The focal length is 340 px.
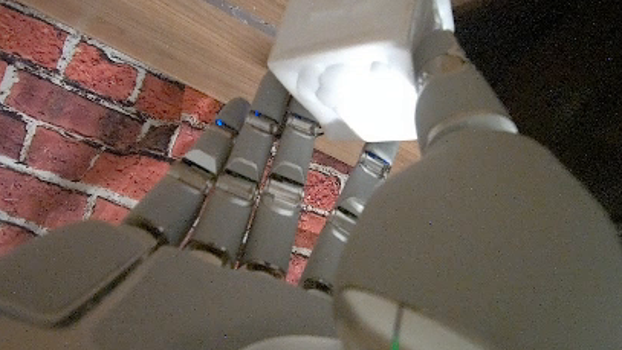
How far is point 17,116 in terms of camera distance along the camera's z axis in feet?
1.590

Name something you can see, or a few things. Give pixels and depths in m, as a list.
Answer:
- package (366, 28): 0.105 m

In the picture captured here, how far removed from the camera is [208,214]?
113 millimetres

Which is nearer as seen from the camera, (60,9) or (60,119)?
(60,9)

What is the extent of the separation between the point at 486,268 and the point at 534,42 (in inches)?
7.01

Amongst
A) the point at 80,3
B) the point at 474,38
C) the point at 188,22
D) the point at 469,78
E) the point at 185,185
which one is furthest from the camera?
the point at 80,3

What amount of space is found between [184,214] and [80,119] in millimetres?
518

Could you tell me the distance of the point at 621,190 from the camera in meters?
0.109

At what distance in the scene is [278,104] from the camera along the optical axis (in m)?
0.141

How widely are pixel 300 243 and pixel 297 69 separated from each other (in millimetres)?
454

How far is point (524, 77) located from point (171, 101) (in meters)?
0.511

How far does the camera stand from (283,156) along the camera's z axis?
0.135m

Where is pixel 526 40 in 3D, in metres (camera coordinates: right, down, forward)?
(0.117, -0.067, 0.189)

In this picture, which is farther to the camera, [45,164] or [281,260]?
[45,164]

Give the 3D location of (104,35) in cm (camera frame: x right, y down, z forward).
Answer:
(-28.7, -17.8, 47.6)

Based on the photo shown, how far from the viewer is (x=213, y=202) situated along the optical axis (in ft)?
0.382

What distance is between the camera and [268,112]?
139 millimetres

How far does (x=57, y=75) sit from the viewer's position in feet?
1.644
